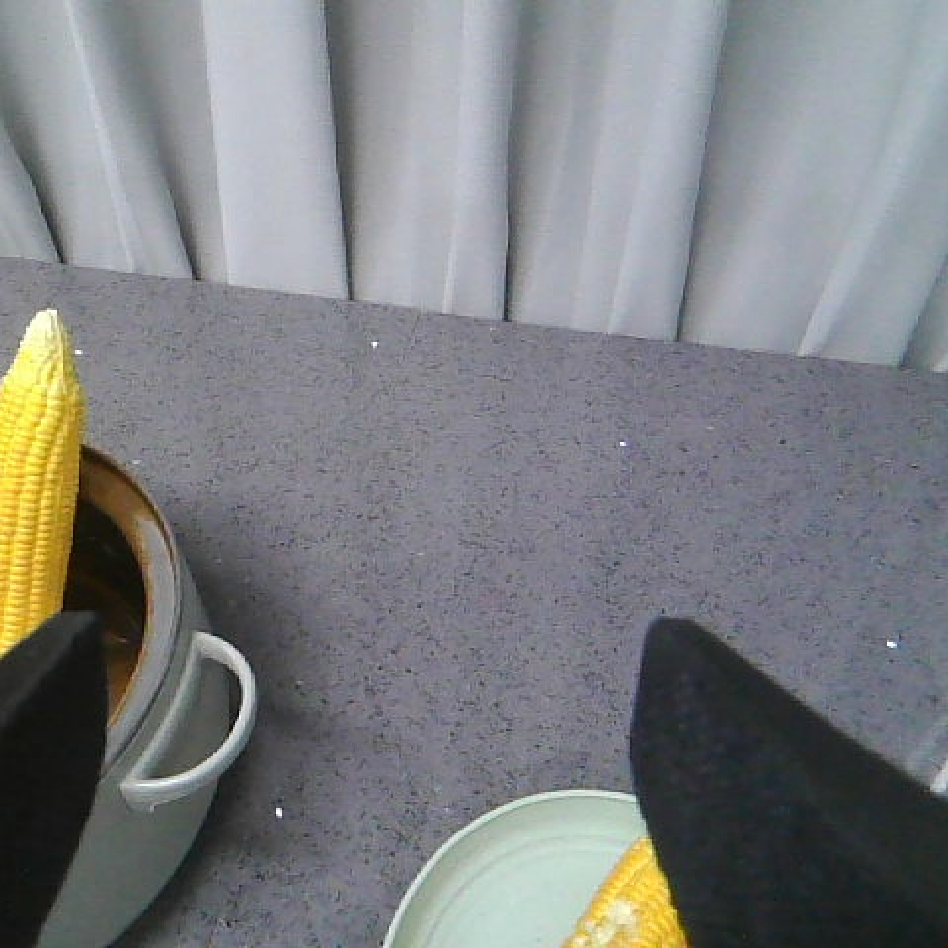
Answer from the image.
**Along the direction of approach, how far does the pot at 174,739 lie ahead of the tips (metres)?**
0.220 m.

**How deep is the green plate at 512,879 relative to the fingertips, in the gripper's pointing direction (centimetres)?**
23.9 cm.

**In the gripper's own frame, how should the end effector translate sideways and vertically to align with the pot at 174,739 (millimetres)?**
80 mm to the left and 178 mm down.

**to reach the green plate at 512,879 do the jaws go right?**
Yes.

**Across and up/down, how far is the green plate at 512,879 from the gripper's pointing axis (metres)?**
0.061 m to the right and 0.270 m down.

